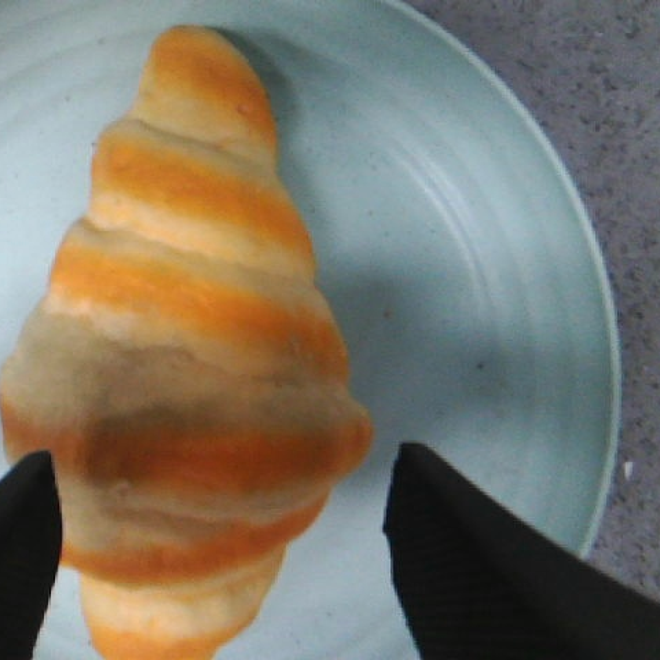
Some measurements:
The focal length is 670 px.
Relative to the fingertips, the closer of the golden-orange croissant and the smooth pale green plate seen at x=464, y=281 is the golden-orange croissant.
